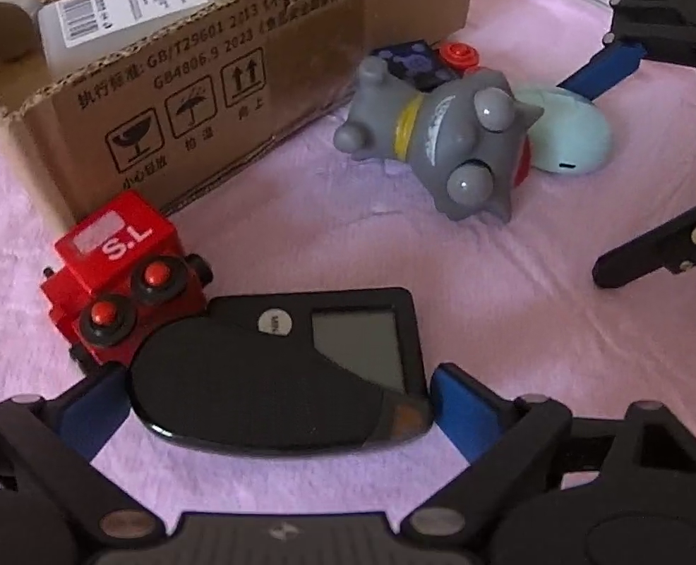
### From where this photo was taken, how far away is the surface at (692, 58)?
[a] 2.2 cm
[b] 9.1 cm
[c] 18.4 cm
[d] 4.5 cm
c

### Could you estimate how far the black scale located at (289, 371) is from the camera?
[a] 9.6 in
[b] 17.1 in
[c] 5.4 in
c

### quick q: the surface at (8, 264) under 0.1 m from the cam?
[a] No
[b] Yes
a

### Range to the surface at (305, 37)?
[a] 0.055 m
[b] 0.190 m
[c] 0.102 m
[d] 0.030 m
b

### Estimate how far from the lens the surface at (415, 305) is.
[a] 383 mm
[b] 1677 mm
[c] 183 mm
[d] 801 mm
c

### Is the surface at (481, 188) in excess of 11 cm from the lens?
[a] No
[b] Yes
b

